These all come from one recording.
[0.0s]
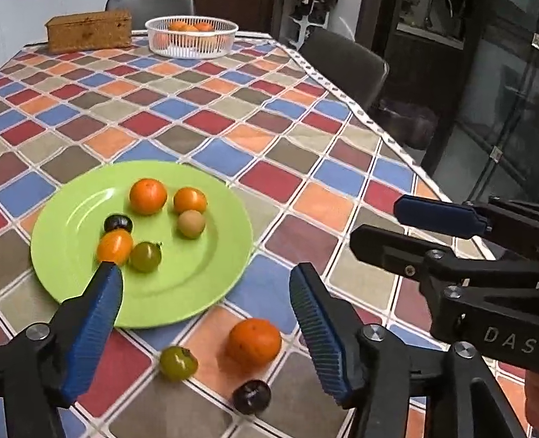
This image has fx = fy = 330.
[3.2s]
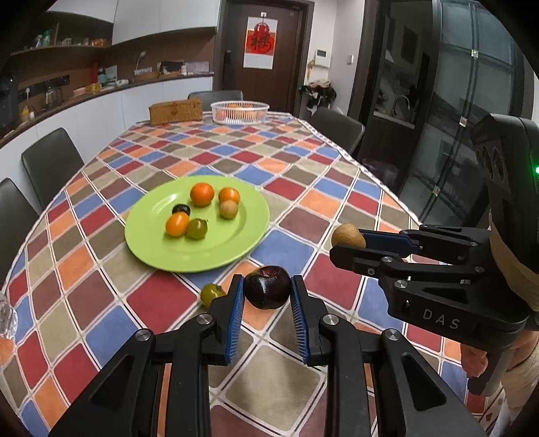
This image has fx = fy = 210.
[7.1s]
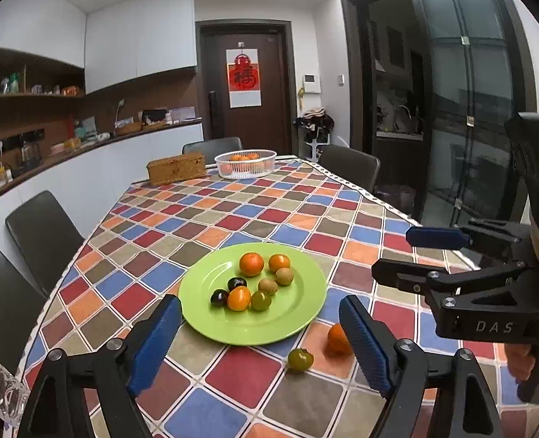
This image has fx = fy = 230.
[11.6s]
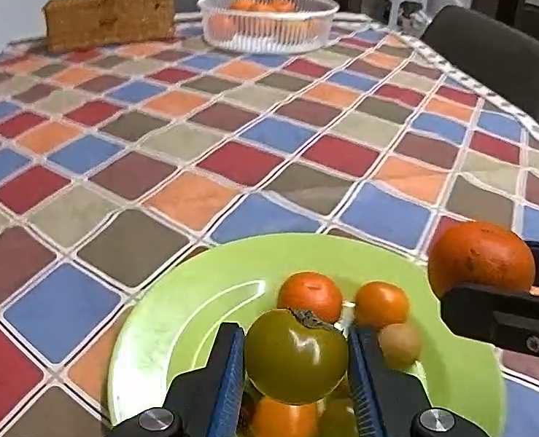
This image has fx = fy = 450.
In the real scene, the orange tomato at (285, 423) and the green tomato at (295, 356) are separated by 4 in, point to point.
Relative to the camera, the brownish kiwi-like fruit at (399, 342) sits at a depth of 9 in.
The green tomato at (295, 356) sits 4 in from the camera.
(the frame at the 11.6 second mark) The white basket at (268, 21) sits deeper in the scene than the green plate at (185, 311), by 17 in.
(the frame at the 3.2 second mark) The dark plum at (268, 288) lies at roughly 4 in from the camera.
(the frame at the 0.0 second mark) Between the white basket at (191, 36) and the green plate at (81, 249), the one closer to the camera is the green plate.
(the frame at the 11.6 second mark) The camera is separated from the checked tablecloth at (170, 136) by 19 in.
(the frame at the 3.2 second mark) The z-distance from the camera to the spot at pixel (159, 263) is 9 in.
